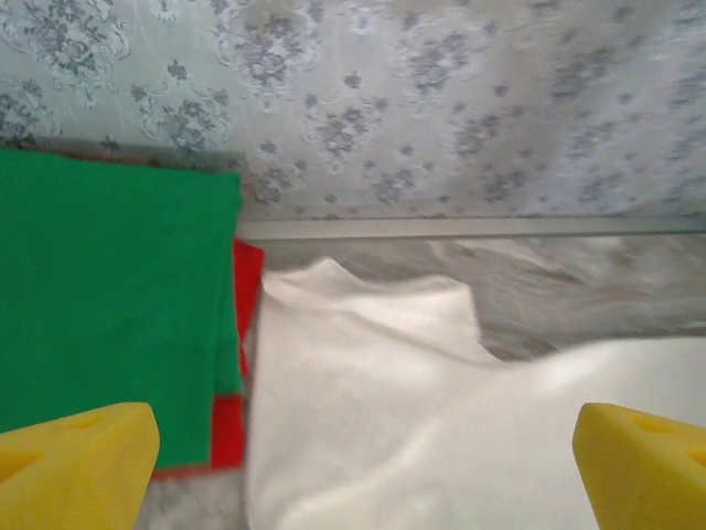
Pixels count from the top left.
Who's closer to the camera, the red t-shirt at pixel (248, 265) or the green t-shirt at pixel (110, 286)? Reply in plain English. Answer: That would be the green t-shirt.
I'd like to know which is nearer the camera: the point at (2, 149) or the point at (628, 130). Reply in plain English. Answer: The point at (2, 149) is closer to the camera.
Distance from the green t-shirt at pixel (110, 286) to the point at (143, 313)? No need to be exact. Reply in plain English. Answer: About 0.03 m, straight-line.
How far is the point at (232, 129) from me, looking through this camera? No need to be exact. Reply in plain English. Answer: Somewhere near 0.32 m.
